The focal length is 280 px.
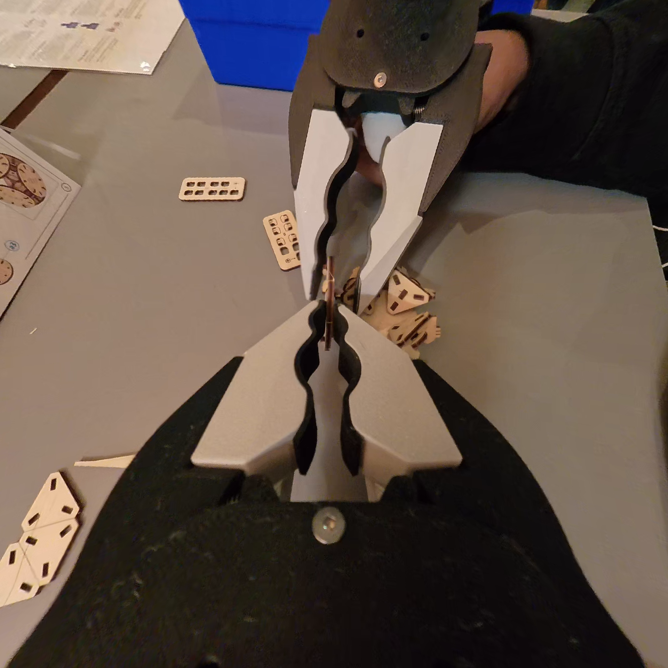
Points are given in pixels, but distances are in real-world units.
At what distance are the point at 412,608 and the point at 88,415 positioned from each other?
21.3 cm

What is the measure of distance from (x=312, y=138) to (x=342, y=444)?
0.171 metres

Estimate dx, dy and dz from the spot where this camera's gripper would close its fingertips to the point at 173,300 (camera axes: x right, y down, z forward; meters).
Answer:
(-0.117, -0.010, 0.052)

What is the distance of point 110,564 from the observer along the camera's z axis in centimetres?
4.8

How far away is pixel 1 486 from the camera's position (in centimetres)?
16.1

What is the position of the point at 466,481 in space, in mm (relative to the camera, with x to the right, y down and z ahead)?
(29, 32, 61)

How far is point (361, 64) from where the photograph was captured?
0.134 m

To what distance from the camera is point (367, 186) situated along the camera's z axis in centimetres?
24.1

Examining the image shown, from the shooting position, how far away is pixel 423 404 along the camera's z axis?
7.9 cm

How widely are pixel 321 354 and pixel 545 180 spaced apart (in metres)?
0.243

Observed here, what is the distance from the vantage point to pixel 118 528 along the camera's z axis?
0.053 metres

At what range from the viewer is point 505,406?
17.3 cm

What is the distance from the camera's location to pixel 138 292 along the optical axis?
207mm

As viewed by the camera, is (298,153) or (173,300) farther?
(173,300)

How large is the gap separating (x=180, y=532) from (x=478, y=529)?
53 mm

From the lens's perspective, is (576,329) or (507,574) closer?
(507,574)

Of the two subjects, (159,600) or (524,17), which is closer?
(159,600)

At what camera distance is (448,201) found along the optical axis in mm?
233

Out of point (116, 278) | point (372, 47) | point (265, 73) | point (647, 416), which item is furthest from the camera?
point (265, 73)

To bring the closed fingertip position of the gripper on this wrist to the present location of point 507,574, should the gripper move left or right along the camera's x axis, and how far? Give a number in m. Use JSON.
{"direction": "right", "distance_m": 0.028}

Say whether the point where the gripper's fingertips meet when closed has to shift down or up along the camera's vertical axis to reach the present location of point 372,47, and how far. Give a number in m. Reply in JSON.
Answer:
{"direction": "up", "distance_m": 0.119}

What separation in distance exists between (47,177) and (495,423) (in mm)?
379

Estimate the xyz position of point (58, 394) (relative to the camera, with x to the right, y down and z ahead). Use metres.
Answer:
(-0.177, 0.039, 0.180)

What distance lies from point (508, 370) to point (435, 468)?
149 mm

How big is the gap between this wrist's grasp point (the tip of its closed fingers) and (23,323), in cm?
22.6

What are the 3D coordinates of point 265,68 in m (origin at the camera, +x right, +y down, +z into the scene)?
(-0.067, -0.259, 0.273)

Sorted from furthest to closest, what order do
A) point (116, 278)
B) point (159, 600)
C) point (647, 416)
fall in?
point (116, 278)
point (647, 416)
point (159, 600)
